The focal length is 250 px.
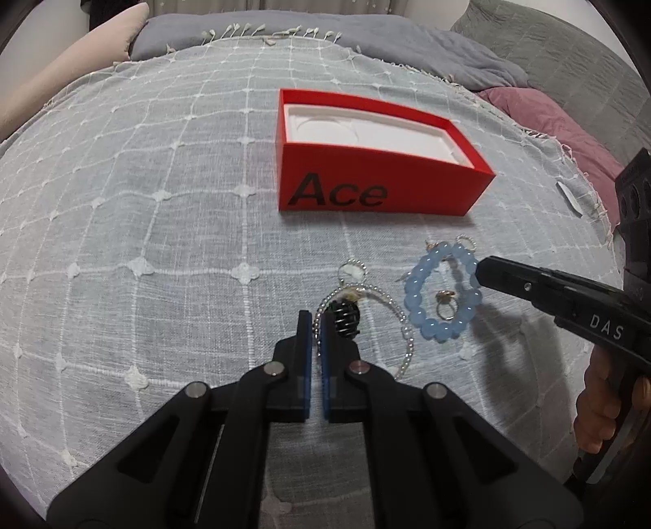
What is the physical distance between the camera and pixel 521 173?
31.3 cm

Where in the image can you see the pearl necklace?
(403, 318)

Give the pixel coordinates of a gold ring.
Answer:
(444, 303)

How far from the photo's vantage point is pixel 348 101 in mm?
191

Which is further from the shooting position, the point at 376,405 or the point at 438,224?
the point at 438,224

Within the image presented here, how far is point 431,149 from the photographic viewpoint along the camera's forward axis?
0.195 m

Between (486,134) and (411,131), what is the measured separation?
0.317 m

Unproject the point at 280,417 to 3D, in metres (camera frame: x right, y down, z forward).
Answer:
(-0.011, 0.050, 0.065)

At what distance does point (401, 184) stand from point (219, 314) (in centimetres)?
14.7

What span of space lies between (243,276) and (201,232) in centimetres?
4.6

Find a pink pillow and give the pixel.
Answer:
(541, 119)

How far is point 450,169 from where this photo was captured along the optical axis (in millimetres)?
157

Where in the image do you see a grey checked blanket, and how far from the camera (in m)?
(163,227), 0.155 m

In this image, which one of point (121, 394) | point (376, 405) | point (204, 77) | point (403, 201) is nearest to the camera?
point (376, 405)

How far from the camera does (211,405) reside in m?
0.063

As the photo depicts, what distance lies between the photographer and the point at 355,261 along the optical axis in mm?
164

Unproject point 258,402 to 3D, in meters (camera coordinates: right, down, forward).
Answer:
(-0.017, 0.043, 0.063)

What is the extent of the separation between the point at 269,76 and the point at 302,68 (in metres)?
0.089

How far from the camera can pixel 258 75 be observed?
1.062ft

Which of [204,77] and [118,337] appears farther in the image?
[204,77]

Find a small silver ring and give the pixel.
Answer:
(352, 269)

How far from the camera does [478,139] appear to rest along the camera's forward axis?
334 millimetres
